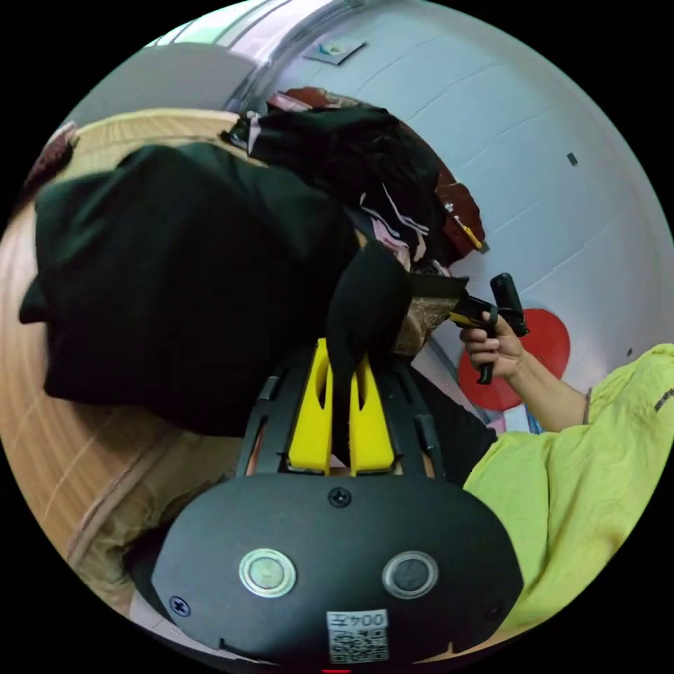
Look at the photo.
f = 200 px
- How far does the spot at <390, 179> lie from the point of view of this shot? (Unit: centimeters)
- 55.5 cm
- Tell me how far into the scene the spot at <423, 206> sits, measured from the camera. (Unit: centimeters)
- 65.7 cm
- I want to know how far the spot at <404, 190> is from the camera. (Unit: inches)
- 23.0 in
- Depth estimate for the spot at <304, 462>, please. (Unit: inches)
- 2.4 in
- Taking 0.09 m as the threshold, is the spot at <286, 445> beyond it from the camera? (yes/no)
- no
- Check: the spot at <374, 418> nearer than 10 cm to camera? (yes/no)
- yes
